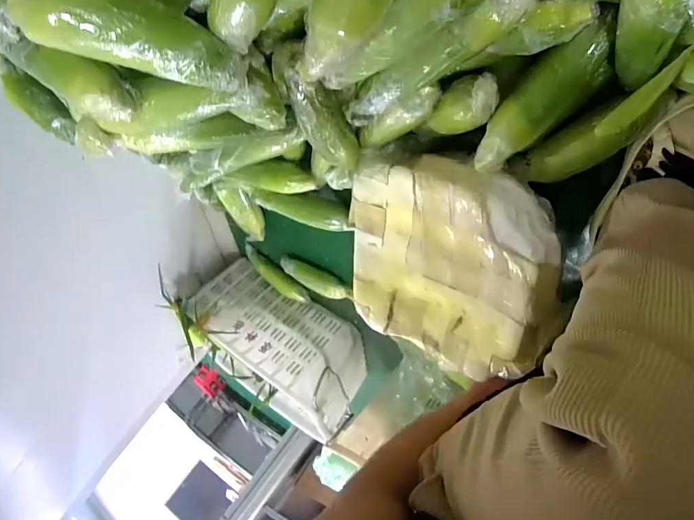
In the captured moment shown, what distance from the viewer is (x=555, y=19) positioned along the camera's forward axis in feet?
0.933

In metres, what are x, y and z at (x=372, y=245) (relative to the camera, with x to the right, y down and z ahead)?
(0.037, -0.022, 0.610)

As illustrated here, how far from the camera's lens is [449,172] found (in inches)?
18.59

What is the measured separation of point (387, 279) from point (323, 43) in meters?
0.398

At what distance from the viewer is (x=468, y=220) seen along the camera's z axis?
489 millimetres

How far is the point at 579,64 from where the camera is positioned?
316 mm

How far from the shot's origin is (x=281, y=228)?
3.787 ft

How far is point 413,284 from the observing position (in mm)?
594

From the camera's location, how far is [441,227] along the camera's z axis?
0.521 metres

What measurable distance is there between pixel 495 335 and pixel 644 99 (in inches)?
13.39

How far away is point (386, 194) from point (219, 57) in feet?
1.011

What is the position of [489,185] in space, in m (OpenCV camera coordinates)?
(0.158, -0.083, 0.449)

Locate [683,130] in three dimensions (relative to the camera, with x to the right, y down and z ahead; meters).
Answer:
(0.327, -0.125, 0.306)

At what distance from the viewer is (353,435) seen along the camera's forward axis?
0.892 meters

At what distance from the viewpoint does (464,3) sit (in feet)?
0.786

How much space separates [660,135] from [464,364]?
39.3cm
